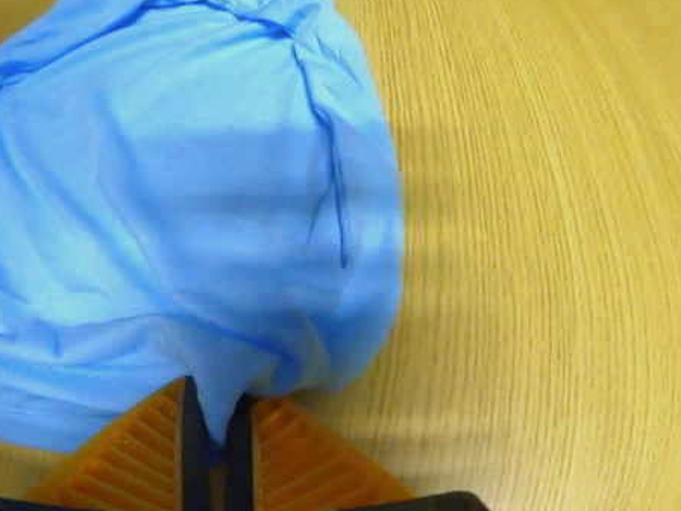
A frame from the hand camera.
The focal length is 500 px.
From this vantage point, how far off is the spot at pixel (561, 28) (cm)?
25.6 cm

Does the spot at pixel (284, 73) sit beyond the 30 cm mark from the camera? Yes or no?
no

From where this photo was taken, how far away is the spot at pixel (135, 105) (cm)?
21.9 cm

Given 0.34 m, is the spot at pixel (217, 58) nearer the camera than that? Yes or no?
yes

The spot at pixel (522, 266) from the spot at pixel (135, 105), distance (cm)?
20.0 cm

